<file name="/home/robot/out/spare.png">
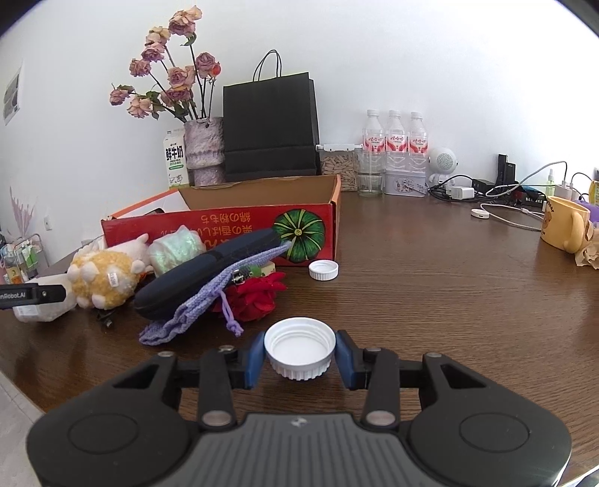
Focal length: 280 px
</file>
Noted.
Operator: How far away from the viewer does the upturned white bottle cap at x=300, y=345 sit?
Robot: Around 5.3 in
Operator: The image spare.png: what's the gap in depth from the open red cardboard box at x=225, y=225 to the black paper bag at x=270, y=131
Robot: Around 14.5 in
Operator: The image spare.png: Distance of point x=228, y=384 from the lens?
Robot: Around 2.8 in
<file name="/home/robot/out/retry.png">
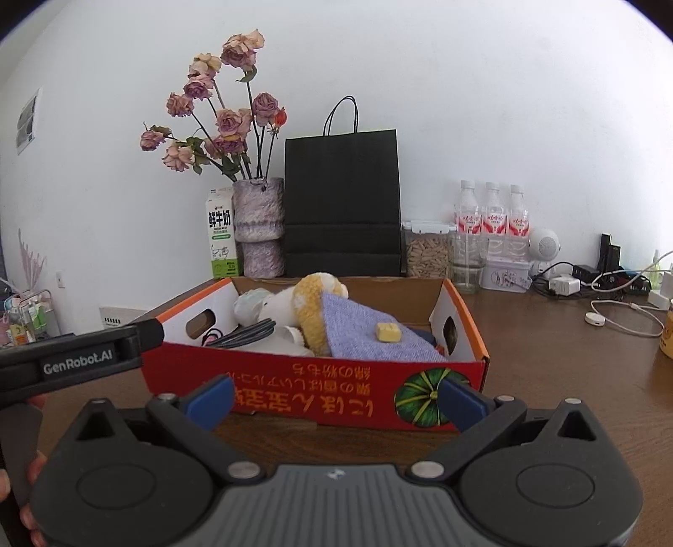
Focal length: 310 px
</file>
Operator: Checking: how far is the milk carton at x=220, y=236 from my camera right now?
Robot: Around 29.0 in
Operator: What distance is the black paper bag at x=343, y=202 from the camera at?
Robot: Around 24.9 in
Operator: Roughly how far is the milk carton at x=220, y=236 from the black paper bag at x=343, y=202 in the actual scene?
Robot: Around 12.9 in
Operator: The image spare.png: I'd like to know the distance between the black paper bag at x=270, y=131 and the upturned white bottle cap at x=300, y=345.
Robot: Around 26.2 in
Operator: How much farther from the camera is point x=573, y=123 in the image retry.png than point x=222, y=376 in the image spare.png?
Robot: 17.5 in
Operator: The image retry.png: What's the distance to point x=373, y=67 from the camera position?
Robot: Around 23.7 in
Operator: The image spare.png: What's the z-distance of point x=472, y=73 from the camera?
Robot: Around 21.6 in
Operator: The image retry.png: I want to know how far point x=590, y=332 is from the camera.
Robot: Around 14.7 in
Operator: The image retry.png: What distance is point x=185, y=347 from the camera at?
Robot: Around 9.8 in
